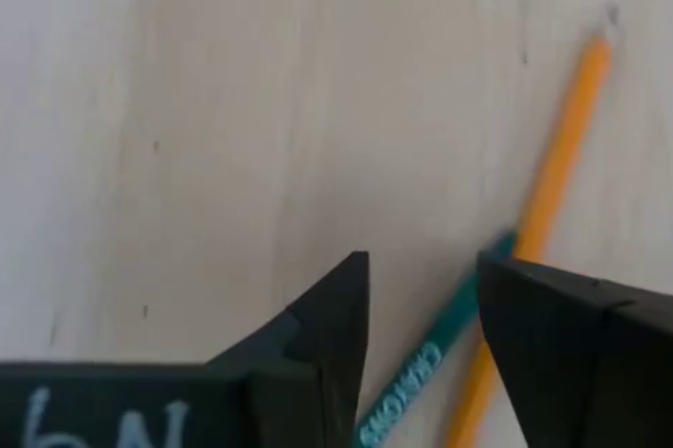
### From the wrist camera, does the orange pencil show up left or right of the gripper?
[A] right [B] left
A

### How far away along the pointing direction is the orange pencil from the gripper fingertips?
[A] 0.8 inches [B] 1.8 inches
A

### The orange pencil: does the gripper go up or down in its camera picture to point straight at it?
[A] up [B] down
A

